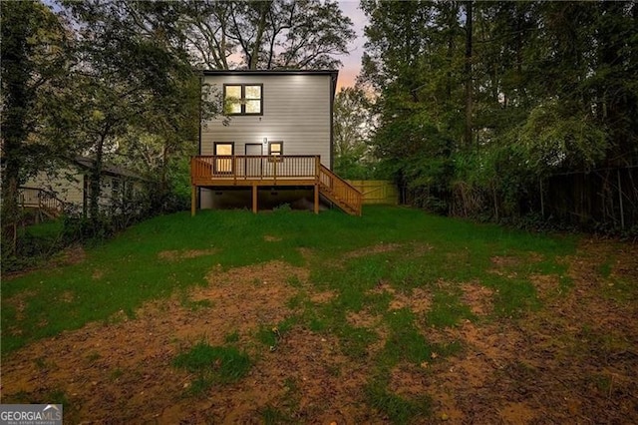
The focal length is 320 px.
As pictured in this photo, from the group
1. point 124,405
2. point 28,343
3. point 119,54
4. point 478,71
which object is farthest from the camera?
point 478,71

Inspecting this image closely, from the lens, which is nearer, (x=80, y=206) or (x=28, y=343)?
(x=28, y=343)

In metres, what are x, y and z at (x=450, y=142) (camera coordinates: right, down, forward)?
(6.46, -3.47, 15.99)

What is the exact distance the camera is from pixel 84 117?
9.41 m

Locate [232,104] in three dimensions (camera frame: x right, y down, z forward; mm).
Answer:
(-4108, -5153, 15453)

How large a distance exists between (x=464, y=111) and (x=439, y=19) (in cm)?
487

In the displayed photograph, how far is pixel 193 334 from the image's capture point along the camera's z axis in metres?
4.84

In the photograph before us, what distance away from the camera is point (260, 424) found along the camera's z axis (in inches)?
125

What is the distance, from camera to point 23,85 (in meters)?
8.16

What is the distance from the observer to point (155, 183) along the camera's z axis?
1405 cm

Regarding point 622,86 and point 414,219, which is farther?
point 414,219

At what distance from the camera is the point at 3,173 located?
8266 mm

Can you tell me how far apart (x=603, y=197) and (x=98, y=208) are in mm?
14812

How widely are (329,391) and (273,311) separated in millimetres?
2103

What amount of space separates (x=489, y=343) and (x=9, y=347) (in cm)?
676

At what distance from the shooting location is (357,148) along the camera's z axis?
29438mm

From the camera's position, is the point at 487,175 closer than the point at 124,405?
No

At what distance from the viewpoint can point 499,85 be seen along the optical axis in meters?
15.0

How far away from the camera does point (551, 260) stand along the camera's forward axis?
6902mm

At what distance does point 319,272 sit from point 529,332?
13.0ft

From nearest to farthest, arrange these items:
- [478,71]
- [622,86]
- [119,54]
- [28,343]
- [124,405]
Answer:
[124,405] < [28,343] < [622,86] < [119,54] < [478,71]

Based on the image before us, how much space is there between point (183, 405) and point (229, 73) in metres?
15.1

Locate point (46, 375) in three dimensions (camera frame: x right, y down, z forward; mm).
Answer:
(-3412, 2039, 4059)
